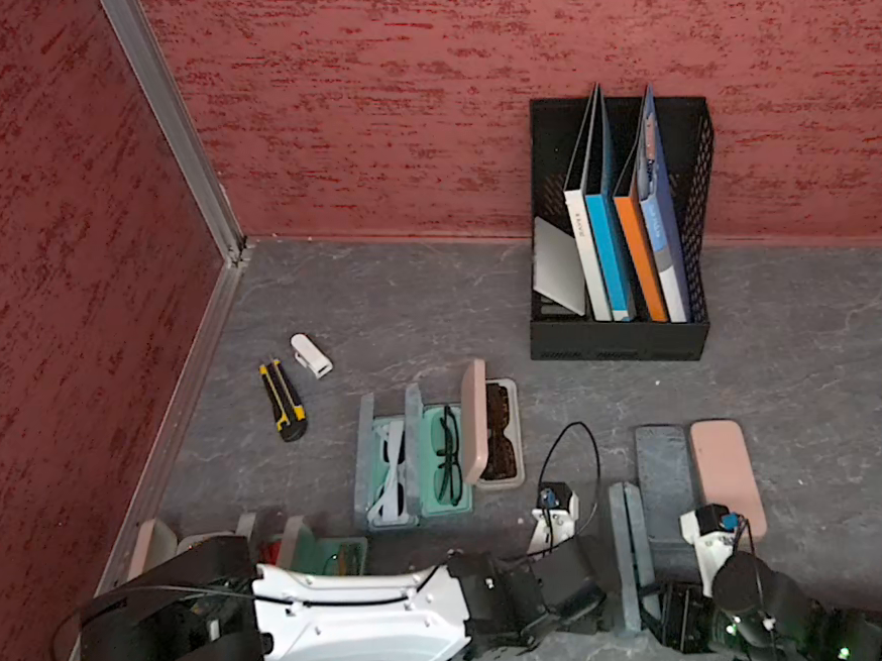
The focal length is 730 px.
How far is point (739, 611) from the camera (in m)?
0.633
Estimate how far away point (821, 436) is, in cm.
100.7
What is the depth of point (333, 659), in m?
0.499
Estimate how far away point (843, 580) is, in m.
0.889
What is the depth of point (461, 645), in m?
0.567
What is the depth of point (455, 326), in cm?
112.5
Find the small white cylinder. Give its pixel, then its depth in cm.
(306, 353), 105.2 cm
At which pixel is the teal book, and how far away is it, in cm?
(620, 279), 97.1 cm
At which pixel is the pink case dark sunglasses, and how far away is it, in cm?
(491, 416), 100.8 cm
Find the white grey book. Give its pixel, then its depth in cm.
(598, 299), 100.0 cm
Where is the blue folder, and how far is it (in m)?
(671, 267), 0.945 m
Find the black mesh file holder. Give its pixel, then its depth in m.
(553, 336), 1.041 m
